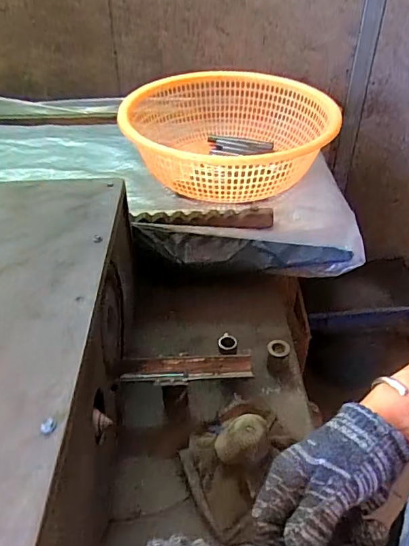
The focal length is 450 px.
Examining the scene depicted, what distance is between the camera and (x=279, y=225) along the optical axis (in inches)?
30.81

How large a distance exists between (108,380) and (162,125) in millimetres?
625

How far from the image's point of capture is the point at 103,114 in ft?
3.923

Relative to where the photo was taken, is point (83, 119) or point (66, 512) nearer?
point (66, 512)

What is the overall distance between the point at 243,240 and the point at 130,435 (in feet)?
1.167

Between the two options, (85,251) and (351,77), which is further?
(351,77)

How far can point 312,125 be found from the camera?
2.987ft

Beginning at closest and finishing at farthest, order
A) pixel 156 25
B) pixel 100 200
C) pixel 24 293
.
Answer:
pixel 24 293 → pixel 100 200 → pixel 156 25

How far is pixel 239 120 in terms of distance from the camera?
103.3 cm

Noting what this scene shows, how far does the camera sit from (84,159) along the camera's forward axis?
0.960m

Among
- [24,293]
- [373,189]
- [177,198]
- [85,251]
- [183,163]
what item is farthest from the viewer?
[373,189]

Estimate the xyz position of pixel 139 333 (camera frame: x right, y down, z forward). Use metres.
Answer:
(-0.101, 0.094, 0.701)

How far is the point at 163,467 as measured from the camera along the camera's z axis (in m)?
0.563

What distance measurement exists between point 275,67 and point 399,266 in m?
0.763

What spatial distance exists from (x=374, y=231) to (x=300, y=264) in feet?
2.542

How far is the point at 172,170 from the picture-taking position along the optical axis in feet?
2.606

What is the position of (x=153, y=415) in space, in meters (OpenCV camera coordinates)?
(-0.072, 0.200, 0.632)

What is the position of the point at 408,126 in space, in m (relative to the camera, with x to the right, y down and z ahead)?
(0.563, -0.404, 1.249)

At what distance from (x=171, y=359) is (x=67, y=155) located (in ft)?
1.856

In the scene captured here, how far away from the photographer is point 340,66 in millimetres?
1115

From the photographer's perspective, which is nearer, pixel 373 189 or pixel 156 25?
pixel 156 25

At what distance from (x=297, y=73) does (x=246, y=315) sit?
0.738m

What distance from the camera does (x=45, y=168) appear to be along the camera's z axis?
0.924m
